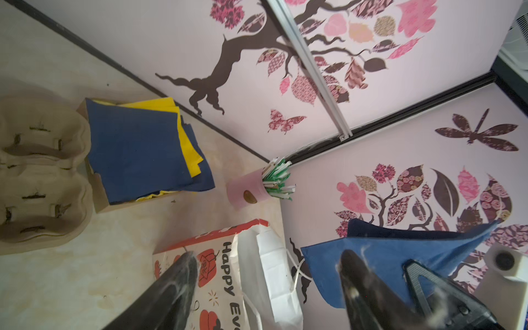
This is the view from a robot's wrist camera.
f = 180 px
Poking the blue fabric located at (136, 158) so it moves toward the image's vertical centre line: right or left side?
left
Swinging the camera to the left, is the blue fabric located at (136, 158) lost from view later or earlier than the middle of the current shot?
later
